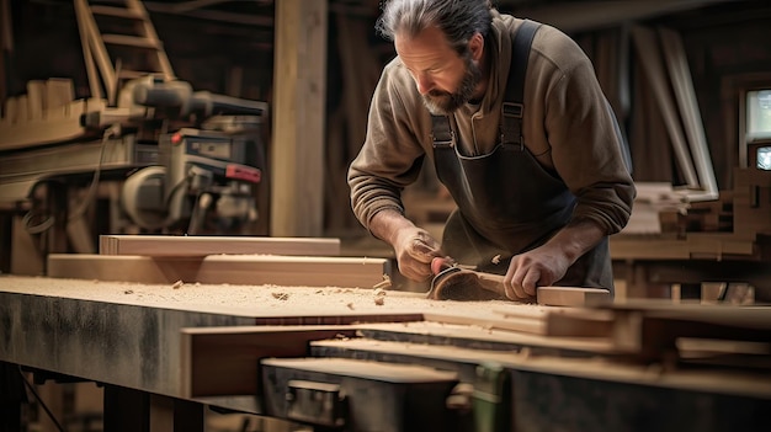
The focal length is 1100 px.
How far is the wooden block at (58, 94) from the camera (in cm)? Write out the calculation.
Edges: (52, 78), (52, 114)
True span: about 23.4 cm
Span in the image = 114 - 78 = 36 px
Depth = focal length * true span / span in the image = 1100 * 23.4 / 36 = 715.0 cm
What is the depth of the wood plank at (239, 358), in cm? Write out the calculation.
Edges: (181, 340), (355, 334)
True span: about 34.9 cm
Span in the image = sqrt((355 - 181)^2 + (340 - 334)^2) = 174 px
Depth = focal length * true span / span in the image = 1100 * 34.9 / 174 = 220.6 cm
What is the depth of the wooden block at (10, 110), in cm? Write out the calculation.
Edges: (16, 96), (7, 124)
True span: about 19.1 cm
Span in the image = sqrt((16 - 7)^2 + (124 - 96)^2) = 29 px
Depth = focal length * true span / span in the image = 1100 * 19.1 / 29 = 724.5 cm
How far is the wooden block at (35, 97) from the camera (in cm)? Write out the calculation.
Edges: (36, 80), (36, 120)
True span: about 25.4 cm
Span in the image = 120 - 80 = 40 px
Depth = focal length * true span / span in the image = 1100 * 25.4 / 40 = 698.5 cm
